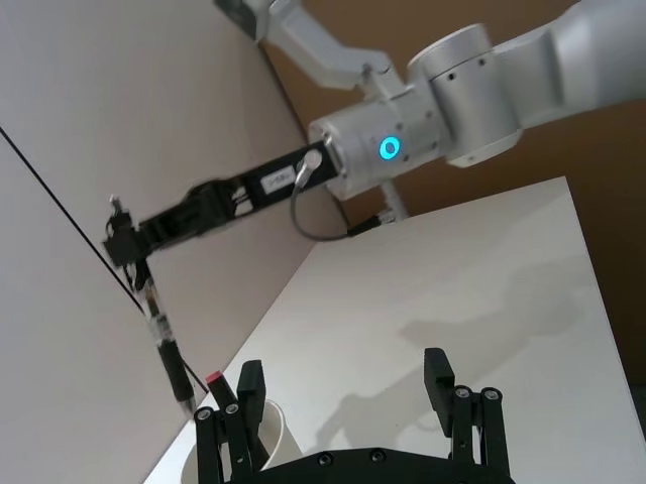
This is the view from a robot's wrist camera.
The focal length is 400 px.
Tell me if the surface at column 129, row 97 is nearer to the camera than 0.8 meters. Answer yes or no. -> yes
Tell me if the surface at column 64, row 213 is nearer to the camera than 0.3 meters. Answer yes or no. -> no
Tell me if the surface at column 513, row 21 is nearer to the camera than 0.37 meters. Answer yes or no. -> no
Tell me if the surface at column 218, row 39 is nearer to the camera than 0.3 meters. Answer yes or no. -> no
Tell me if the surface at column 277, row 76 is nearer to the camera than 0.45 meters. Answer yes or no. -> no
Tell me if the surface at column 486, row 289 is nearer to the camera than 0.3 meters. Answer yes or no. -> no
